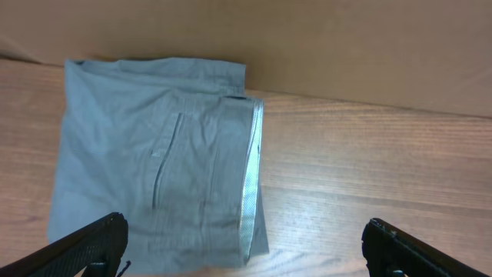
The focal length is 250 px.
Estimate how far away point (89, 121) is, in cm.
32.5
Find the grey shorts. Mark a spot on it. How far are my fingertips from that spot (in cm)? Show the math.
Where the fingertips would meet: pixel (244, 227), depth: about 9.5 cm
Grey shorts: pixel (161, 139), depth: about 32.8 cm
Ahead = object depth - fingertip depth = 32.8 - 9.5 = 23.3 cm
Right of the fingertips: about -11.1 cm
Down from the fingertips: about -3.3 cm
Distance = sqrt(ahead^2 + right^2 + down^2) = sqrt(23.3^2 + (-11.1)^2 + (-3.3)^2) = 26.0 cm
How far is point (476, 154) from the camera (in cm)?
41.8
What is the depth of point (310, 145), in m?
0.415
